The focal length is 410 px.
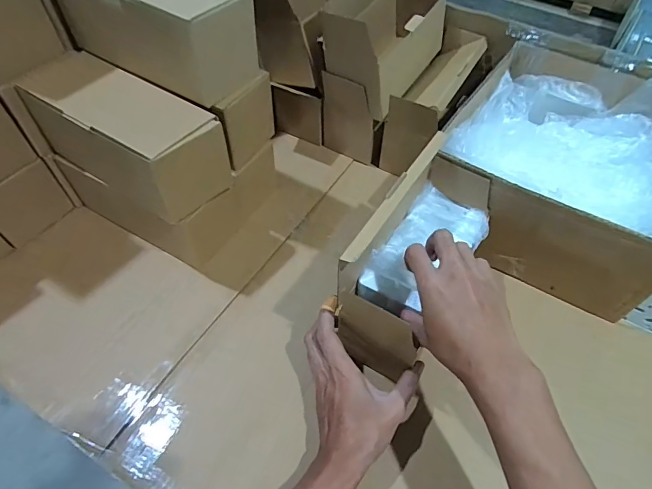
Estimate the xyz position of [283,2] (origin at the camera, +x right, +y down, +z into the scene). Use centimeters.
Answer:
(-5.6, -32.2, 55.3)

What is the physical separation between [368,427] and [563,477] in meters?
0.167

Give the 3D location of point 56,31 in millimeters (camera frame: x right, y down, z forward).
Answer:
(-325, -259, 520)

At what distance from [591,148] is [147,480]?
0.705m

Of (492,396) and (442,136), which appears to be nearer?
(492,396)

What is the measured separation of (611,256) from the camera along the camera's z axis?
45.1 cm

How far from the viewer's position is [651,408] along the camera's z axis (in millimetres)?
530

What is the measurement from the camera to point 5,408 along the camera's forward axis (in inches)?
47.64

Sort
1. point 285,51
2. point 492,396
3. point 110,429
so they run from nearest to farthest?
point 492,396 → point 110,429 → point 285,51

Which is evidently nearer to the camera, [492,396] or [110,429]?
[492,396]

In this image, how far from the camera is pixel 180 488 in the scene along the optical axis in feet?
1.356

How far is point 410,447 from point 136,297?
380 millimetres

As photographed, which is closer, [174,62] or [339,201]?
[174,62]

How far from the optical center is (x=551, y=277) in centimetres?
52.7

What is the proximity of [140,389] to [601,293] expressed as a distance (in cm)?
56.2

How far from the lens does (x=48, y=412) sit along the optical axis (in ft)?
1.474

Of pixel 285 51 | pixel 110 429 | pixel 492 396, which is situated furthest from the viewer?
pixel 285 51

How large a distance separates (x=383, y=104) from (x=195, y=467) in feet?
1.682

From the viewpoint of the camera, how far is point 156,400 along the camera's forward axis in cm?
46.4

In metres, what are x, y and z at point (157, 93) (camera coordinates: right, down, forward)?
(-0.211, -0.190, 0.533)

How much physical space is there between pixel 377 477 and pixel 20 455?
1.162 meters

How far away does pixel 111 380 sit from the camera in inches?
18.65

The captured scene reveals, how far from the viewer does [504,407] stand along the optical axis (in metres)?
0.295
